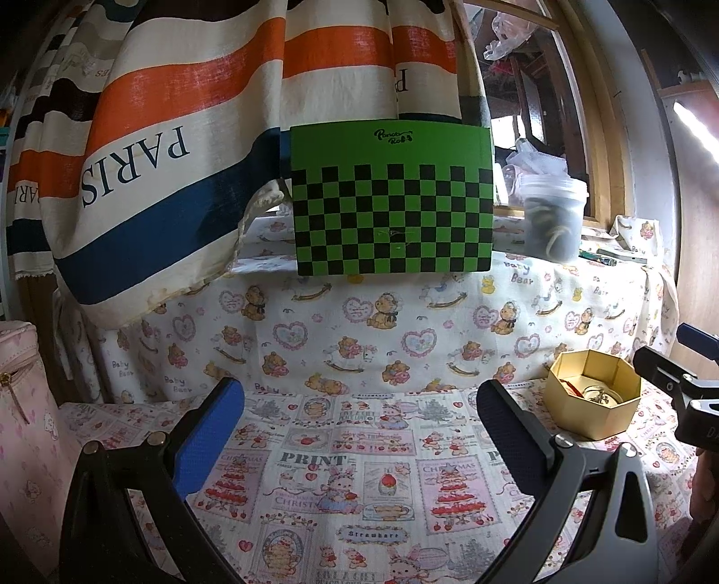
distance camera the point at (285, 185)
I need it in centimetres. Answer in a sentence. The camera is separated from the point at (285, 185) by 21.6 cm.
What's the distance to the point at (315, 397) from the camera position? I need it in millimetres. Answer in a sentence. The distance from the camera to the point at (315, 397) is 289 mm.
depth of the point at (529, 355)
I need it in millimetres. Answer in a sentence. From where the picture was taken, the point at (529, 355) is about 275 mm away.
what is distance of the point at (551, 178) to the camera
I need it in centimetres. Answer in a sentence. The point at (551, 178) sits 23.4 cm from the camera.
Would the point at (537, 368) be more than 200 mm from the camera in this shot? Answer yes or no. Yes
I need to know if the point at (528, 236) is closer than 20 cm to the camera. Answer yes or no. No
